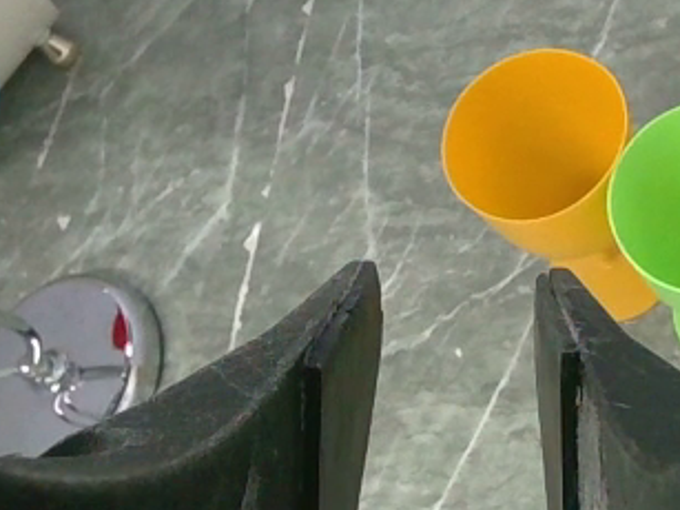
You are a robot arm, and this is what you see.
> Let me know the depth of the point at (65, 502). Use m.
0.049 m.
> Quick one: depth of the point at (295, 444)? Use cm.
9.9 cm.
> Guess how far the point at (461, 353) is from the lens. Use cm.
52.4 cm.
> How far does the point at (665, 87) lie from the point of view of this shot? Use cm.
51.8 cm.
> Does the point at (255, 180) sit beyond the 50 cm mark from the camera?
Yes.
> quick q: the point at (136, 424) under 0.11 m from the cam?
Yes.
